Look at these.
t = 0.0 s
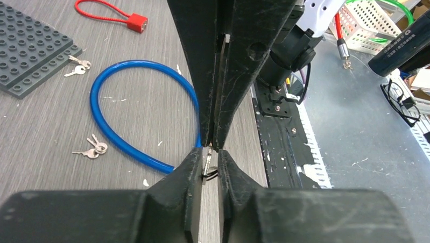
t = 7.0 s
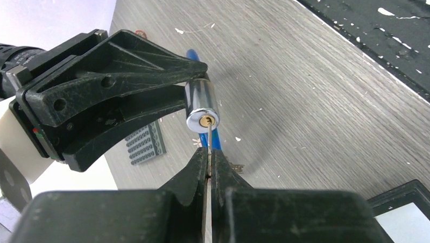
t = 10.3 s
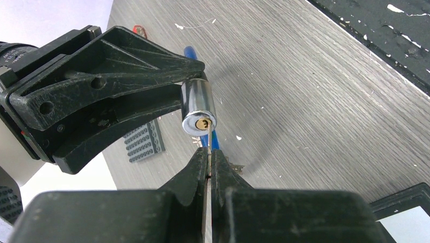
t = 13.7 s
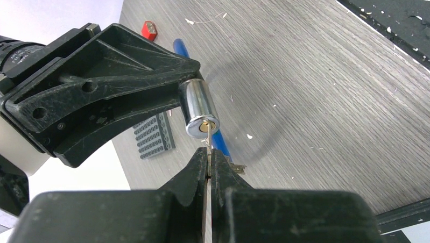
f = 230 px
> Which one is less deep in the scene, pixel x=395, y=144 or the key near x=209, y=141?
The key near x=209, y=141, by the look of it.
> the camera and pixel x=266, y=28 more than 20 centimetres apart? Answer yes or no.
Yes
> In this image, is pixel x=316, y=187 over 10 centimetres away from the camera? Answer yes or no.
Yes
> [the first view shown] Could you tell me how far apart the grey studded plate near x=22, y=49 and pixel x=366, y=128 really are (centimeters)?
Just about 69.3 centimetres.
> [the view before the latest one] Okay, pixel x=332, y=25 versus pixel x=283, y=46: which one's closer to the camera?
Going with pixel x=332, y=25.
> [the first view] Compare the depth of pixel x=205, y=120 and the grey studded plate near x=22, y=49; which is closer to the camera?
The closer one is pixel x=205, y=120.
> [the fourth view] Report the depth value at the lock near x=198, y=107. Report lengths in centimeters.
Maybe 16.0 centimetres.
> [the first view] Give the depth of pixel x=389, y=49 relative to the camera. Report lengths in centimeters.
Depth: 68.0 centimetres.
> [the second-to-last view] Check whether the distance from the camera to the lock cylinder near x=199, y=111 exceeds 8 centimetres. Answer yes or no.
Yes
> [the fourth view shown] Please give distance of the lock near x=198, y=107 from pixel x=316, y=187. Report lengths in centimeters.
Roughly 19.5 centimetres.
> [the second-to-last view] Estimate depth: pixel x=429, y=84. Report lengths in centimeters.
I'd estimate 19.8 centimetres.
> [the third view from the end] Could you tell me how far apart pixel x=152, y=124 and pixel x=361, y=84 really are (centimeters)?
~40.5 centimetres
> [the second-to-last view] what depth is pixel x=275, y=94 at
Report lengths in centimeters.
Approximately 30.2 centimetres.
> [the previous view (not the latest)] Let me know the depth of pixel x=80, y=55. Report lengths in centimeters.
15.6 centimetres, roughly.
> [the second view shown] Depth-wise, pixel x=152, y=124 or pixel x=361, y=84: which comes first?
It looks like pixel x=361, y=84 is nearer.
